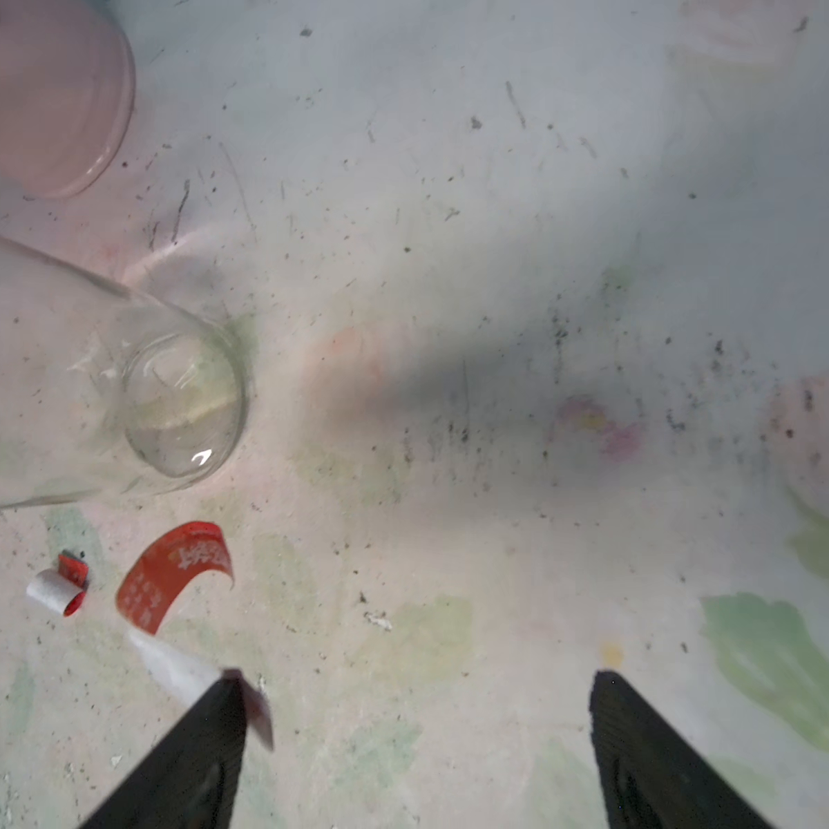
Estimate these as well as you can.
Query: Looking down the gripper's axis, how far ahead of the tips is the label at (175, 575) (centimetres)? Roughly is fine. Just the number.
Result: 10
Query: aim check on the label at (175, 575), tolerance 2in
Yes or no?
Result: No
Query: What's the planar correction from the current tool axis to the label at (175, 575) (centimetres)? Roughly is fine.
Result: 11 to the left / 6 down
